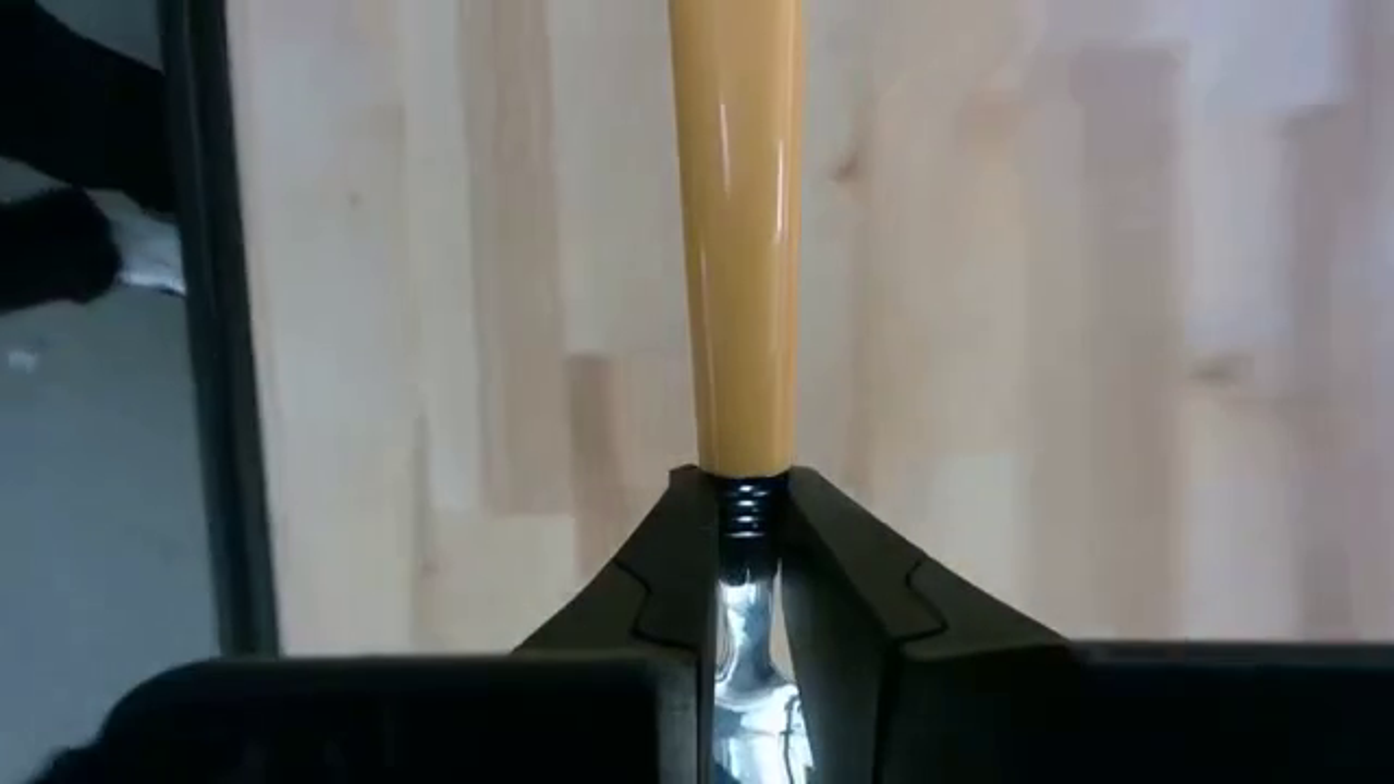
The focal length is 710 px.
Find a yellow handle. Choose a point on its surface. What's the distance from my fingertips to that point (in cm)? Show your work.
Where the fingertips would meet: pixel (762, 508), depth ≈ 10.9 cm
Yellow handle: pixel (737, 35), depth ≈ 8.7 cm
Forward = object depth − fingertip depth = 8.7 − 10.9 = -2.2 cm
Right of the fingertips ≈ -0.5 cm
Down from the fingertips ≈ -6.1 cm
Total distance = √(forward² + right² + down²) = √((-2.2)² + (-0.5)² + (-6.1)²) = 6.5 cm
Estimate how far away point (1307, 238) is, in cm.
19.1
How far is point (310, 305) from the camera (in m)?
0.209
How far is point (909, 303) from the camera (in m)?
0.199
